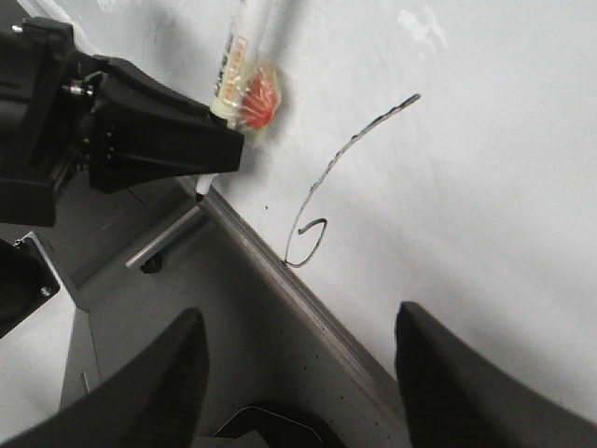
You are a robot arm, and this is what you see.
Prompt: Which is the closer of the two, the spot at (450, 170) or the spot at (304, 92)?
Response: The spot at (450, 170).

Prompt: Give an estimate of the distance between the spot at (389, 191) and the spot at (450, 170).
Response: Around 32 mm.

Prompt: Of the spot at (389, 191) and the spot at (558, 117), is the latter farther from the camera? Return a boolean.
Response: False

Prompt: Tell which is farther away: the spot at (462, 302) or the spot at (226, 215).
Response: The spot at (226, 215).

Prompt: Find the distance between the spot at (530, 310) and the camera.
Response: Around 180 mm.

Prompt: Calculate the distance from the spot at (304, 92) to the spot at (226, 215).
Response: Around 109 mm.

